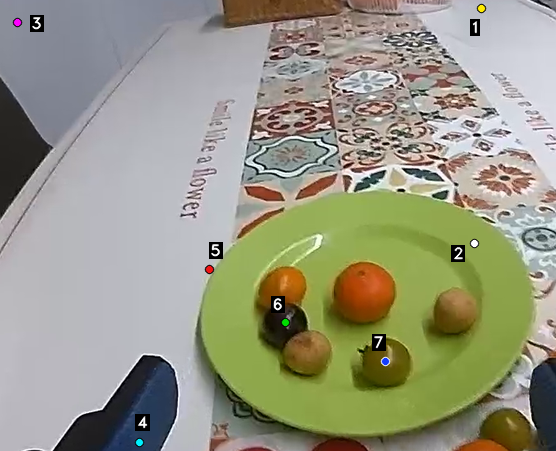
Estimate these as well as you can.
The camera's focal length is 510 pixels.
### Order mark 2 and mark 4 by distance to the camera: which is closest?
Mark 4 is nearer the lens.

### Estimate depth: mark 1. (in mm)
About 937 mm.

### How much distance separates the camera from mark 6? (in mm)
About 305 mm.

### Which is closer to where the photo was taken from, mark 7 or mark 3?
Mark 7 is the nearer one.

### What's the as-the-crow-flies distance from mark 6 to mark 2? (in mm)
I'd say 149 mm.

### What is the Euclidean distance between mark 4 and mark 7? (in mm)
Roughly 194 mm in a straight line.

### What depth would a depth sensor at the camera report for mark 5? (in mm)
Somewhere near 400 mm.

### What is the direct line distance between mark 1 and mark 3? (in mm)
About 1237 mm.

